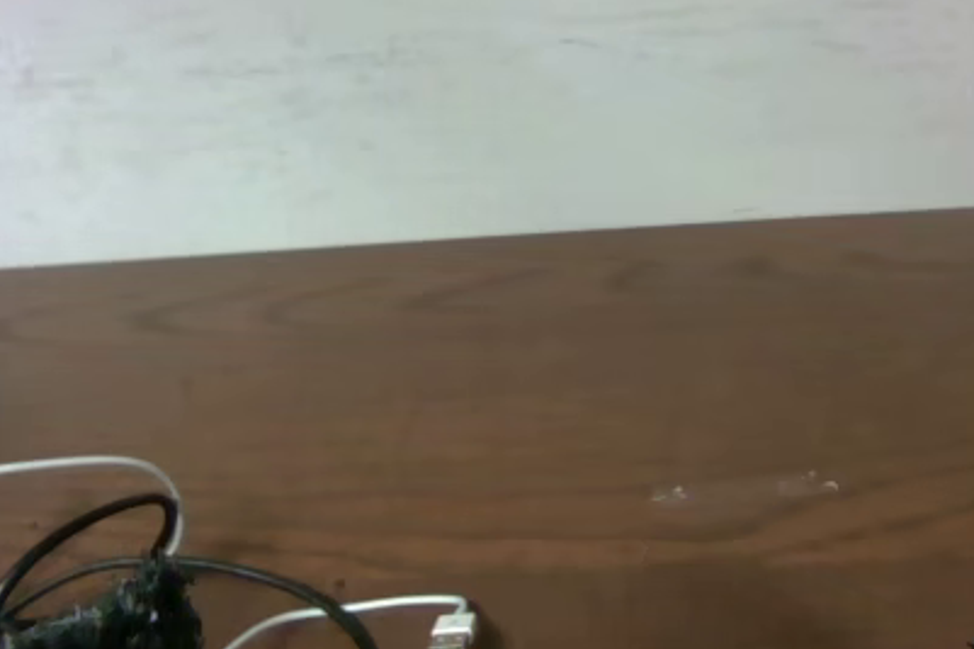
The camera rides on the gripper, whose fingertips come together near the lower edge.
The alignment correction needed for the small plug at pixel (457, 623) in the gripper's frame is 0.045 meters to the left and 0.150 meters down.
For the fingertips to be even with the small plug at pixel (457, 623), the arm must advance 0.160 meters.
